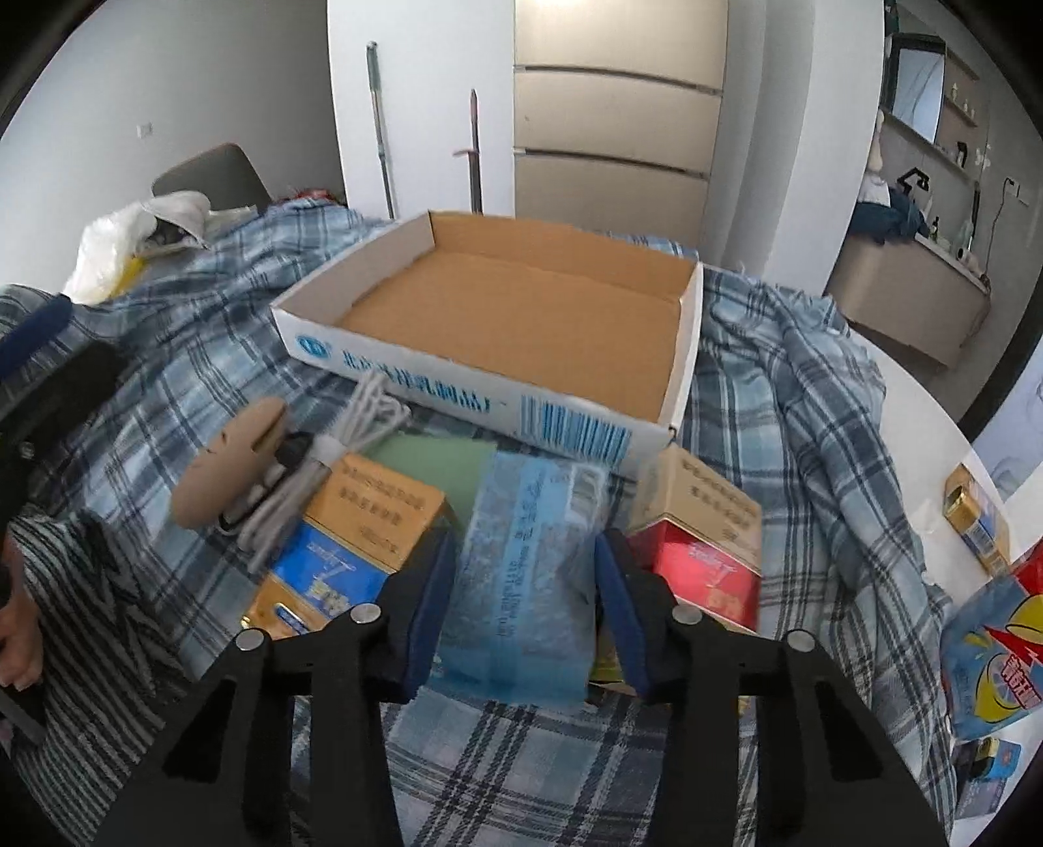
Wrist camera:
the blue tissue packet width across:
0.038 m
